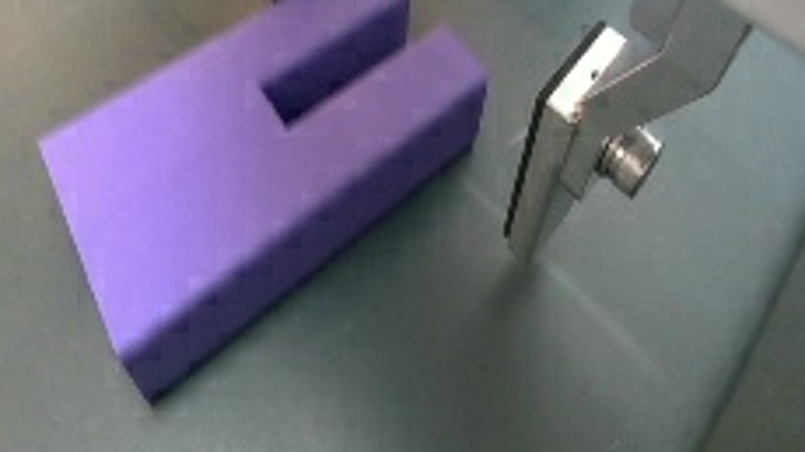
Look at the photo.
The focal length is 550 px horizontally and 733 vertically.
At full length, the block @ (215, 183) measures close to 9.8 centimeters.
